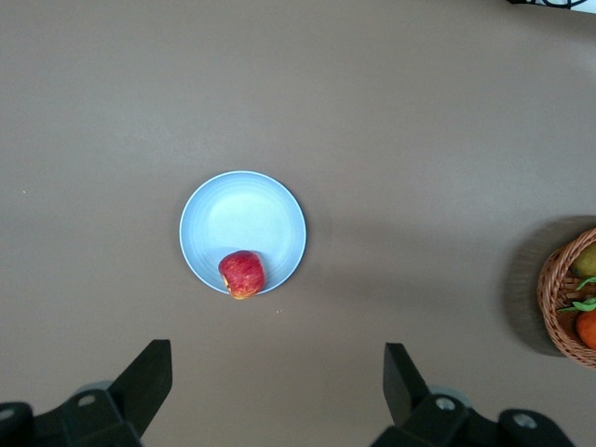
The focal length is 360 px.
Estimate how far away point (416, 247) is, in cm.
60.7
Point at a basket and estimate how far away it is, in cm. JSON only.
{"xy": [557, 283], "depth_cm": 55.0}
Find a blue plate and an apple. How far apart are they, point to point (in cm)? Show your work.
Blue plate: at (240, 209), depth ≈ 58.5 cm
Apple: at (240, 267), depth ≈ 53.2 cm
Difference across the image ≈ 8.8 cm
Depth difference = 58.5 − 53.2 = 5.3 cm
Distance = √(difference across the image² + depth difference²) = √(8.8² + 5.3²) = 10.3 cm
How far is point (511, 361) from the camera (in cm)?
63.5
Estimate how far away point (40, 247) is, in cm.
59.3
